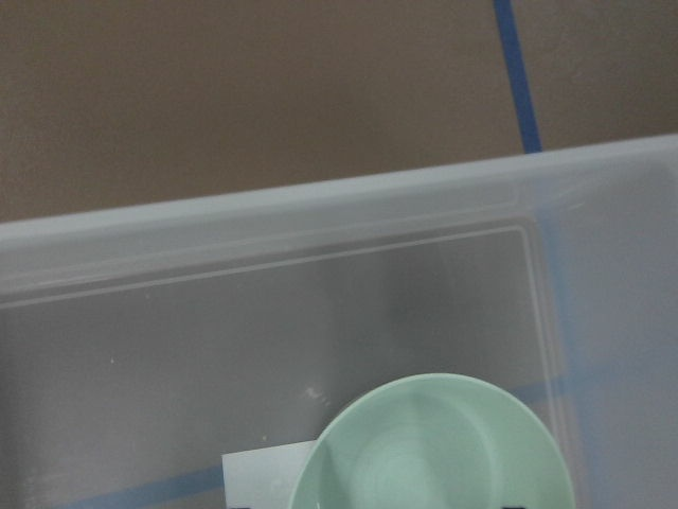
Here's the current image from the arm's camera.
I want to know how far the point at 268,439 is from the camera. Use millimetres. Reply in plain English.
The estimated depth of the point at 268,439 from the camera is 231 millimetres.
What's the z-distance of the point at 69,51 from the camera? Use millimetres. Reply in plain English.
Looking through the camera, the point at 69,51 is about 229 millimetres away.
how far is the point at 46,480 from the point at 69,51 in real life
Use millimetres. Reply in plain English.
The distance of the point at 69,51 from the point at 46,480 is about 195 millimetres.
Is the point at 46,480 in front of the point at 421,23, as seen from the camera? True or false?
true
